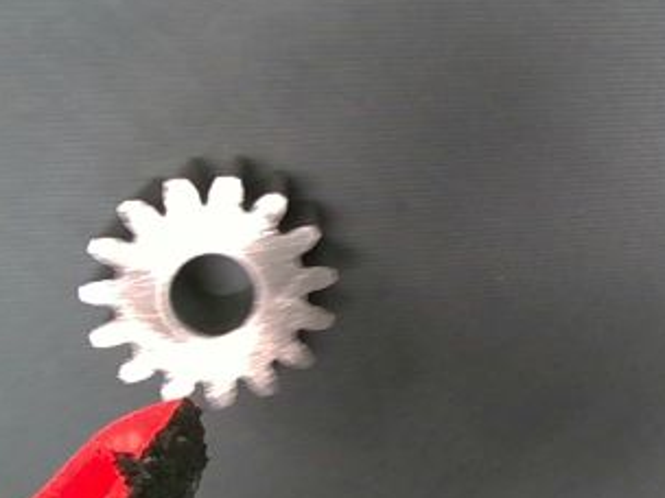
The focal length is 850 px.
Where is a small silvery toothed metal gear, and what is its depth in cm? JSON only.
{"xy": [208, 291], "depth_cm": 15.8}
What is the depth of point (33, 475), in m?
0.169
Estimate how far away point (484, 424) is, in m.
0.186
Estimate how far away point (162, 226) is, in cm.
14.3
